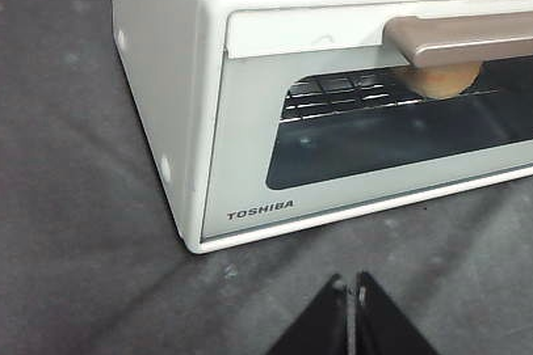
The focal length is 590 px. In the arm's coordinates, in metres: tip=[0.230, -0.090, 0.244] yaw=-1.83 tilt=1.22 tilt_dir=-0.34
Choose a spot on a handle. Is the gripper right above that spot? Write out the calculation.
Handle: pixel (504, 36)
Where the gripper would land: below the picture
Offset right in the picture ≈ 0.079 m
Offset up in the picture ≈ 0.167 m
Picture right, in the arm's axes = (cos(yaw), sin(yaw)) = (cos(-1.83), sin(-1.83)) = (-0.256, -0.967)
Picture up, in the arm's axes = (-sin(yaw), cos(yaw)) = (0.967, -0.256)
Move = offset right × picture right + offset up × picture up = 0.079 × (-0.256, -0.967) + 0.167 × (0.967, -0.256) = (0.141, -0.119) m
Goal = tip + move = (0.230, -0.090) + (0.141, -0.119) = (0.371, -0.209) m
Distance to move = √(0.141² + (-0.119)²) = 0.185 m
Lined up (within 0.02 m)? 0.185 ≥ 0.02, so no
